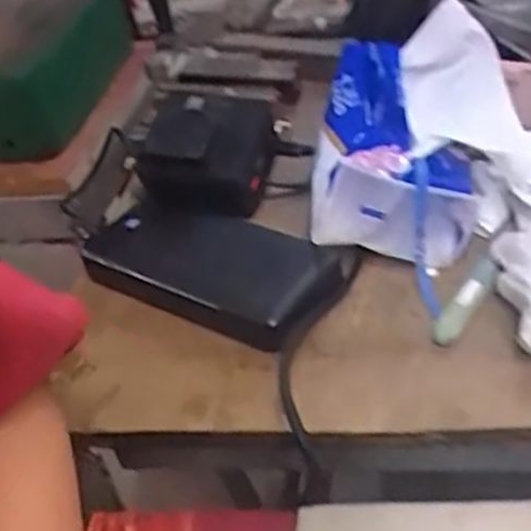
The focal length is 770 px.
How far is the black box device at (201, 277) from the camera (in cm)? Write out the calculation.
Opposite edges: (86, 239), (320, 303)
Actual size ≈ 14.6 cm
Size in pixels = √((320 − 86)² + (303 − 239)²) = 243 px
Distance from the camera = focal length × actual size / size in pixels = 770 × 14.6 / 243 = 46.3 cm
